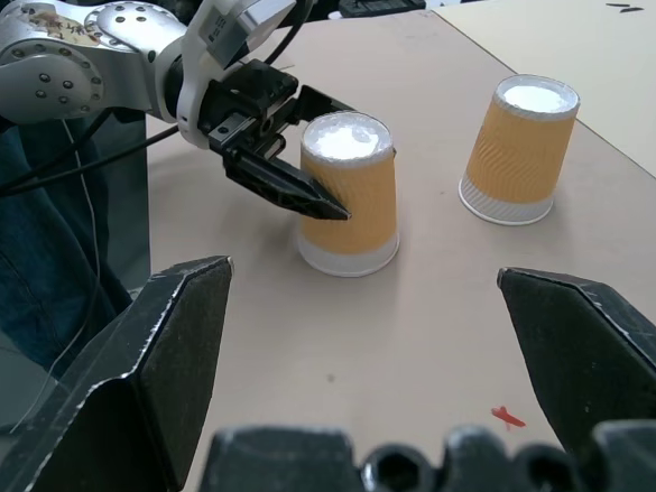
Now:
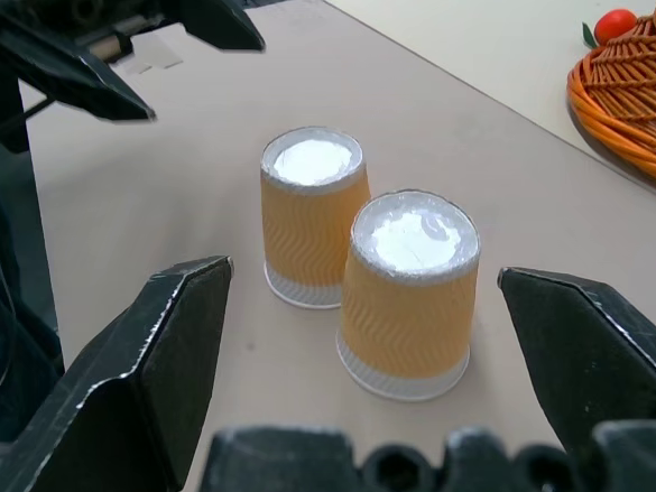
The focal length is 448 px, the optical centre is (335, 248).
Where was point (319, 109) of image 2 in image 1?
[421, 132]
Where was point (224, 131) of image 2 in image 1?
hidden
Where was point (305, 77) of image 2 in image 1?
[412, 96]
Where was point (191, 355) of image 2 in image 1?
on the gripper
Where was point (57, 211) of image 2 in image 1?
[157, 198]
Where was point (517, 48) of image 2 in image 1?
[648, 93]
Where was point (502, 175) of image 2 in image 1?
[614, 235]
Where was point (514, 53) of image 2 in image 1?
[644, 98]
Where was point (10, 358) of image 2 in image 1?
[88, 315]
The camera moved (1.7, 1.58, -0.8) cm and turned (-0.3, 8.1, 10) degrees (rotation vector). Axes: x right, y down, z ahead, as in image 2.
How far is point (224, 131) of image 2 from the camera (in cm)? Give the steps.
Match in image 1: hidden, so can't triangulate
Depth ≈ 39.8 cm
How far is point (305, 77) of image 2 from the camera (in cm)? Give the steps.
Match in image 1: (412, 96)
Lens distortion: small
With the camera's turn undone = (412, 96) rotated by (0.3, -8.1, -10) degrees = (321, 89)
Disparity in x = 321 − 305 = 16 px
Pixels from centre = 321 − 335 = -14 px
Depth = (focal length × move right − pixels from centre × move ahead) / disparity = (448 × 1.7 − (-14) × (-0.8)) / 16 = (761.6 − 11.2) / 16 = 750.4 / 16 = 46.9 cm
